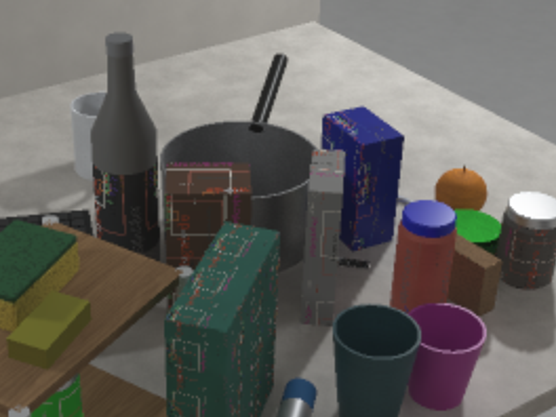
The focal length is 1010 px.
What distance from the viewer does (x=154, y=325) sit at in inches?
45.36

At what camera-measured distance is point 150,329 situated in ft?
3.758

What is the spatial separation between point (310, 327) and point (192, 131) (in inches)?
12.62

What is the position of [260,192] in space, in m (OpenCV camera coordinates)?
(-0.026, -0.021, 1.391)

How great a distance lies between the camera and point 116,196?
1157mm

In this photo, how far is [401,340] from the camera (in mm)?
1022

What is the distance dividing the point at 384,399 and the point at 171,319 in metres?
0.253

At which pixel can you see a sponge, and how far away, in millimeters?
[13,274], 854 millimeters

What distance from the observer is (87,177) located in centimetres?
142.3

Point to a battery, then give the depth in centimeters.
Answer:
[295, 411], 99.6 centimeters

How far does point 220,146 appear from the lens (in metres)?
1.354

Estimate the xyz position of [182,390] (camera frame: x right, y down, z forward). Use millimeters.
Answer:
(-84, 159, 886)

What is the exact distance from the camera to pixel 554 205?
1214 mm

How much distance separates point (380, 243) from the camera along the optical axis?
51.61 inches
